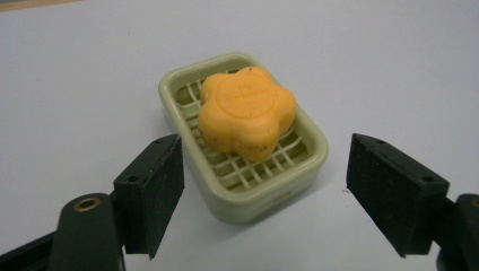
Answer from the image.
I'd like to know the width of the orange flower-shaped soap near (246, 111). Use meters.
0.061m
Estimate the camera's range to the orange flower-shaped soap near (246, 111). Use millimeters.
145mm
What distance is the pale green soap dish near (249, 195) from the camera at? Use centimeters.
13.8cm
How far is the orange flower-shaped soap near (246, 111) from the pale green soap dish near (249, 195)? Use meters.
0.049m
